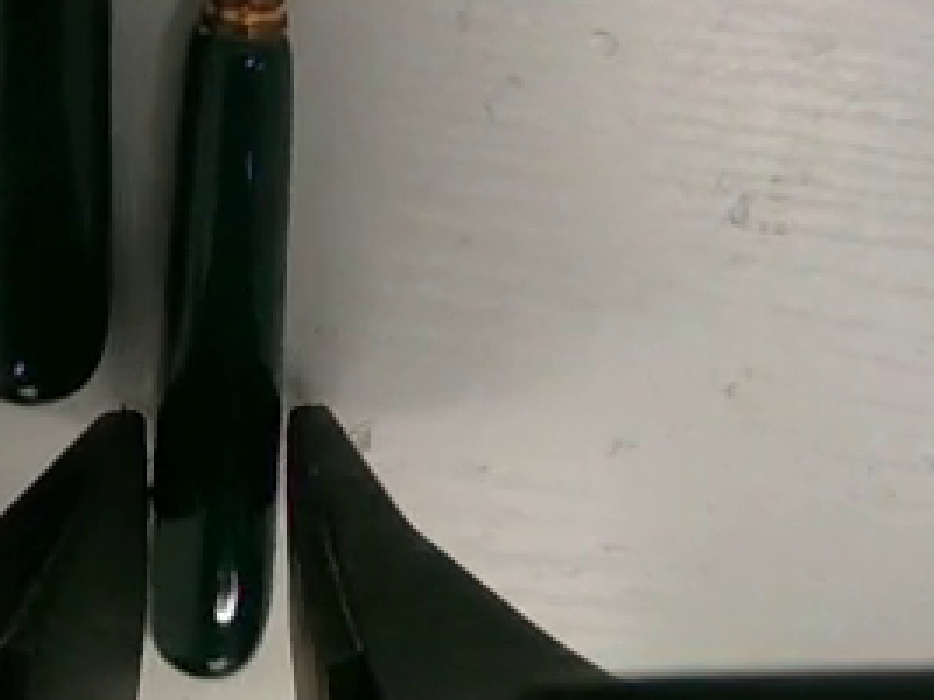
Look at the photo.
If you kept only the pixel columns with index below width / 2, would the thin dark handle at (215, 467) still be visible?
yes

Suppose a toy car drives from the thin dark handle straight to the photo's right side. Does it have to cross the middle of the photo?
yes

